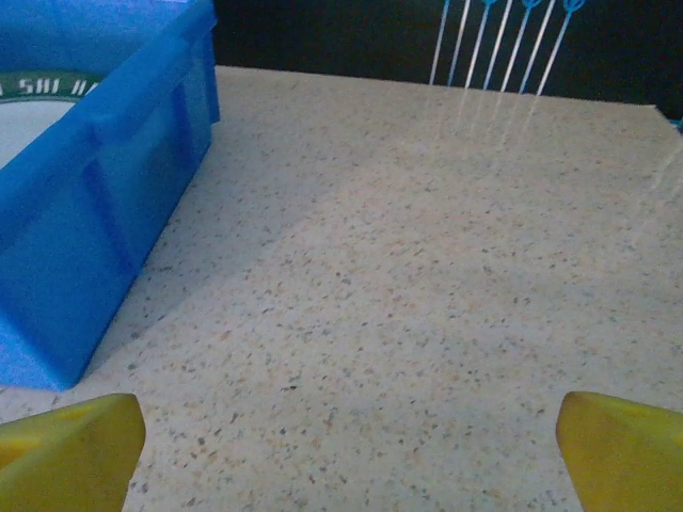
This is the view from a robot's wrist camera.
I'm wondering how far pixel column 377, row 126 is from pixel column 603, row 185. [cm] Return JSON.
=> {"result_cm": 18.5}
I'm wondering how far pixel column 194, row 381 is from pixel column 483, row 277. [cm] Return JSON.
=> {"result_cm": 16.5}
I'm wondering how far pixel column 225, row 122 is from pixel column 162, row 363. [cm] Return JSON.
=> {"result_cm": 22.9}
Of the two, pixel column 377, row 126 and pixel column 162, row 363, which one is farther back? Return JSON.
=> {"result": "pixel column 377, row 126"}
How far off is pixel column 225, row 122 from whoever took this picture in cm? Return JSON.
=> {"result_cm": 35.2}
